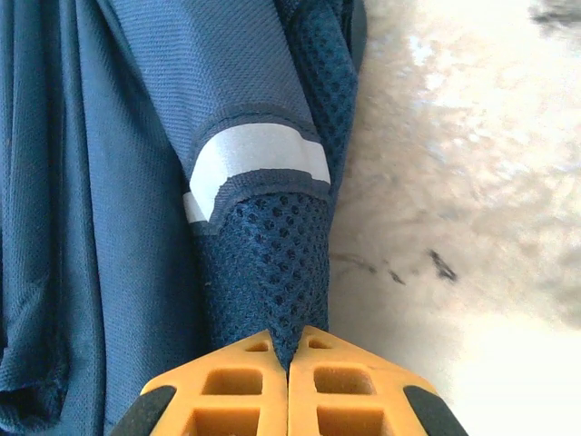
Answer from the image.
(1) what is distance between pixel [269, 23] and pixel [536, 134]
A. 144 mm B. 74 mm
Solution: B
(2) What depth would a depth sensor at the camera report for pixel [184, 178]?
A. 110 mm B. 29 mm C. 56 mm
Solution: A
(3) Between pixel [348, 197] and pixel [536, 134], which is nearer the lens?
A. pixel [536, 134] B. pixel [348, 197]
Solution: A
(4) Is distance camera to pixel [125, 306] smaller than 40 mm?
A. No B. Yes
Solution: A
